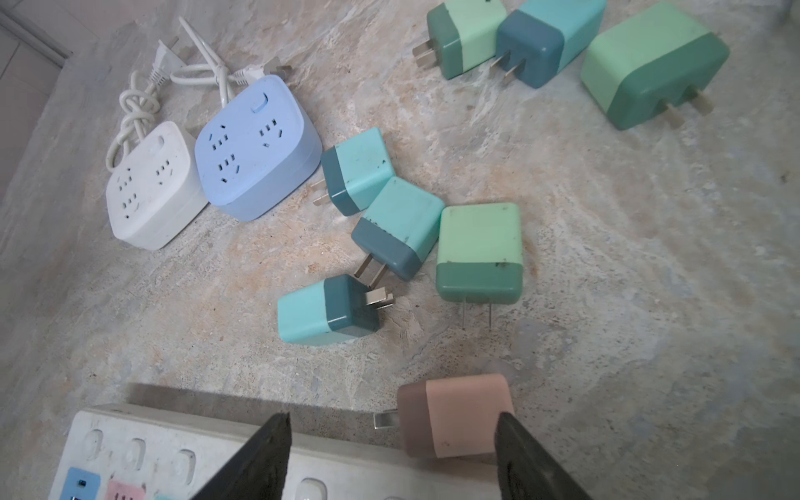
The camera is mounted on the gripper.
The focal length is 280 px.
Prompt: If a visual-servo error is the pink plug at [458, 416]'s pixel position minus the long white power strip at [173, 446]'s, does the x part of that error point left or right?
[1] left [2] right
Response: 2

Prompt: To shrink the gap between the long white power strip at [173, 446] and the pink plug at [458, 416], which way in the picture should the long white power strip at [173, 446] be slid, left or right?
[1] right [2] left
Response: 1

